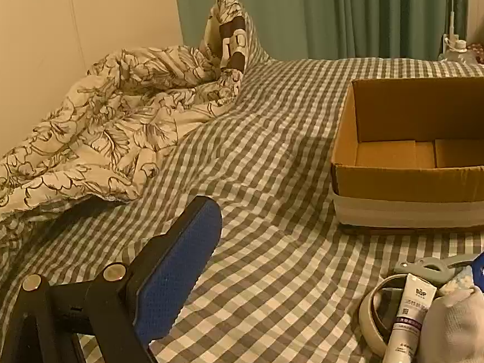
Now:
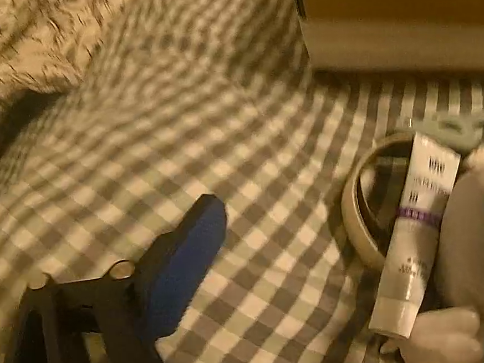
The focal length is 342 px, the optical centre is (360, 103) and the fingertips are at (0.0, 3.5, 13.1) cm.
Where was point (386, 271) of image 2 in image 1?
[388, 351]
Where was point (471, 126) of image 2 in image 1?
[446, 266]
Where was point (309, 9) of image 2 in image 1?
[341, 190]
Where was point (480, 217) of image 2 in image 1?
[443, 322]
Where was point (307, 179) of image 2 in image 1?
[336, 299]
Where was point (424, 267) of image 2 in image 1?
[410, 349]
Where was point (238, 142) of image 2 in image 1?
[293, 274]
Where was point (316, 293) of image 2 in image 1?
out of view
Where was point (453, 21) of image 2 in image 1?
[437, 201]
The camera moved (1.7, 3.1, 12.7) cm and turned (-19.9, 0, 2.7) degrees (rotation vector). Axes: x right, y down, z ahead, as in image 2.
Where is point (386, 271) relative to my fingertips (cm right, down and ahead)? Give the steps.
Match in image 1: (388, 351)
Lens distortion: too large to triangulate
Estimated depth ≈ 14.5 cm
Right of the camera ≈ 1.2 cm
Down from the camera ≈ 7.8 cm
From the fingertips = (right, down, depth) − fingertips = (1.2, 7.8, 14.5) − (0.0, 3.5, 13.1) = (1.2, 4.3, 1.4) cm
Is that point where the fingertips would close? no
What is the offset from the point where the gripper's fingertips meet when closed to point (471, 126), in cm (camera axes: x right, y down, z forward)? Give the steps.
Match in image 1: (446, 266)
Lens distortion: too large to triangulate
Estimated depth ≈ 24.2 cm
Right of the camera ≈ 8.2 cm
Down from the camera ≈ 1.7 cm
From the fingertips = (right, down, depth) − fingertips = (8.2, 1.7, 24.2) − (0.0, 3.5, 13.1) = (8.2, -1.8, 11.1) cm
Is that point where the fingertips would close? no
